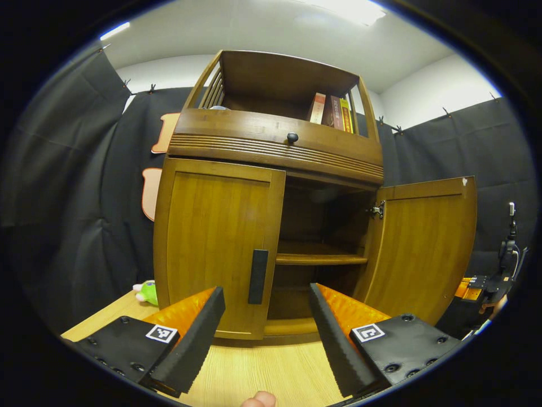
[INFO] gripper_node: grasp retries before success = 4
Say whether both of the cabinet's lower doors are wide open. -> No, only the right one is.
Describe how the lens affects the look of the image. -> Strong fisheye distortion with dark, rounded edges.
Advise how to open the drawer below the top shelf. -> Grip the knob and pull it straight out.
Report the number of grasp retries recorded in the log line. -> 4 retries
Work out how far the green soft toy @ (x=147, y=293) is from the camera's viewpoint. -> 502 millimeters or so.
